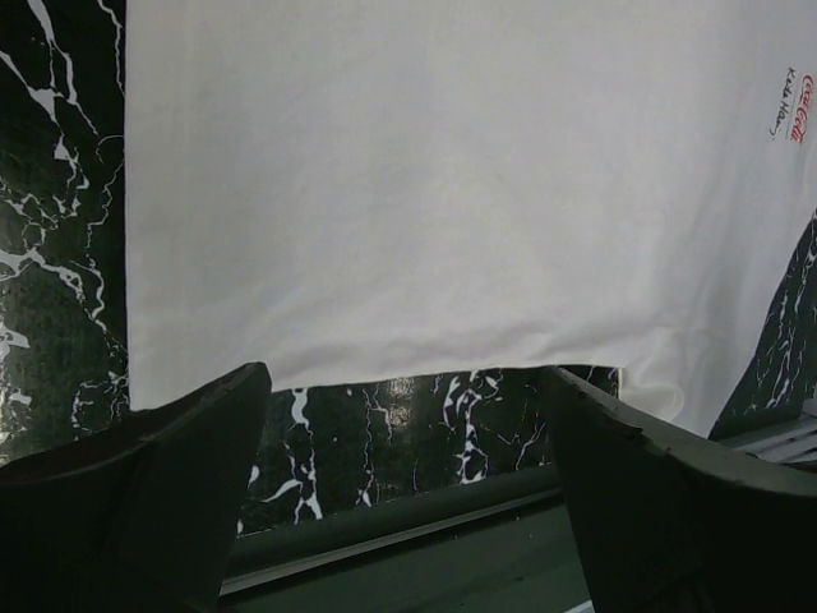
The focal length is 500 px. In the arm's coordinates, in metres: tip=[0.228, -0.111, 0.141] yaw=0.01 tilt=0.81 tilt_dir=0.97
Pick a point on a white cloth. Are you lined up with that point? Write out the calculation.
White cloth: at (381, 188)
Where the gripper would land if it went straight down: (273, 296)
Error right in the image ≈ 0.063 m
Error up in the image ≈ 0.056 m
Image right, in the arm's axes = (cos(yaw), sin(yaw)) = (cos(0.01), sin(0.01)) = (1.000, 0.010)
Image up, in the arm's axes = (-sin(yaw), cos(yaw)) = (-0.010, 1.000)
Move = error right × image right + error up × image up = 0.063 × (1.000, 0.010) + 0.056 × (-0.010, 1.000) = (0.062, 0.057) m
Target = tip + move = (0.228, -0.111) + (0.062, 0.057) = (0.290, -0.054) m
Length of the move = √(0.062² + 0.057²) = 0.084 m
Lined up (within 0.02 m)? 0.084 ≥ 0.02, so no
